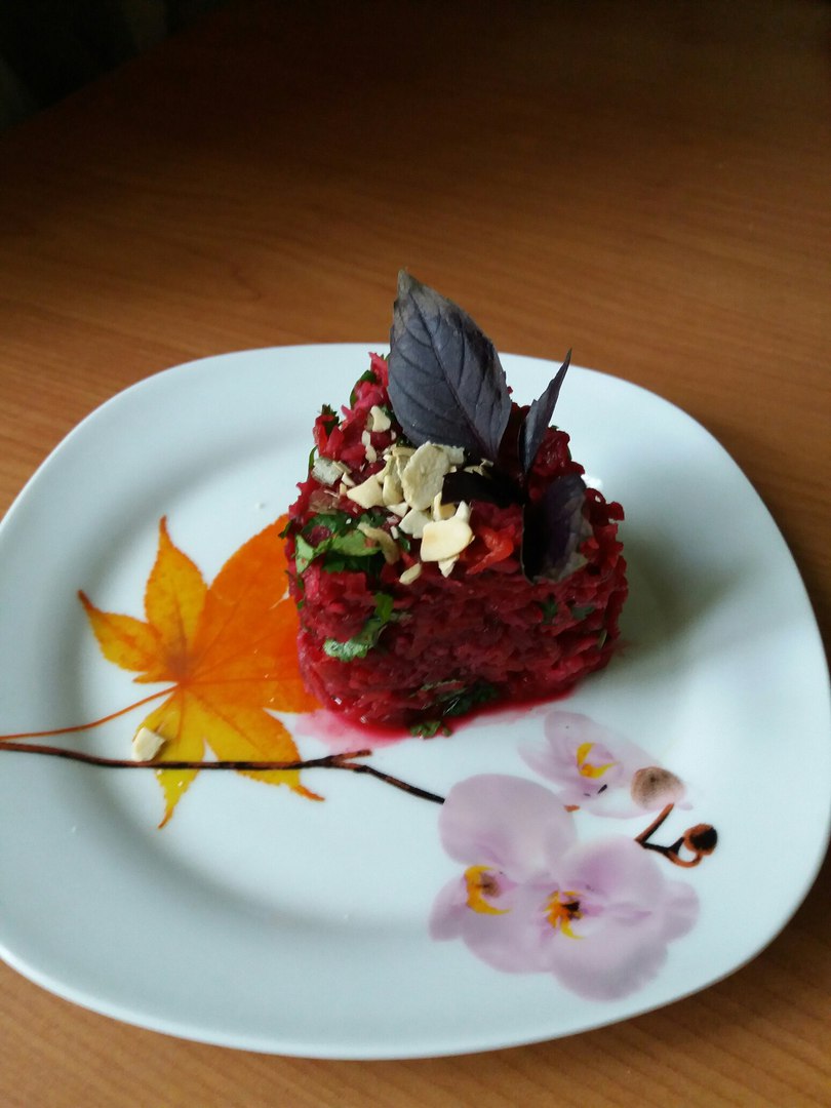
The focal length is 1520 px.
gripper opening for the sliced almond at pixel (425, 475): 0.01 m.
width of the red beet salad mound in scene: 0.08 m.
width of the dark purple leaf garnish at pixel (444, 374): 0.03 m.
